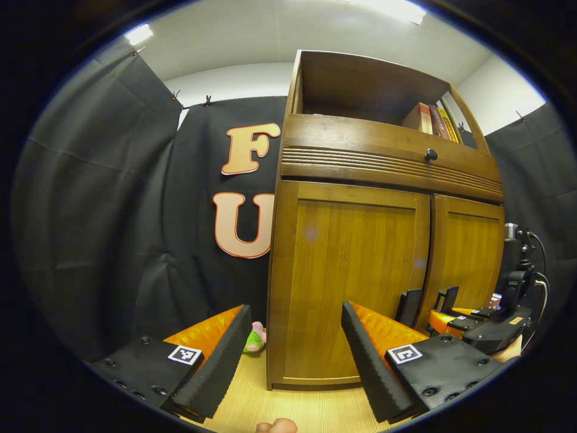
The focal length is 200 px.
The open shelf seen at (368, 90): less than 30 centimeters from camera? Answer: no
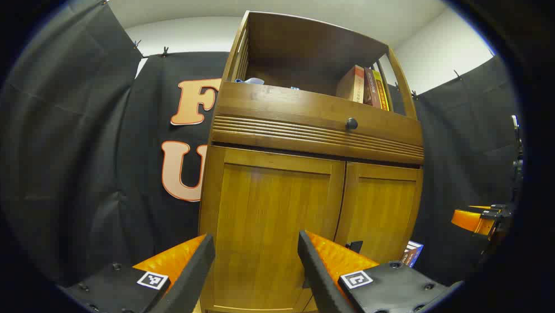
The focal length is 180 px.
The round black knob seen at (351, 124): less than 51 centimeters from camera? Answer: yes
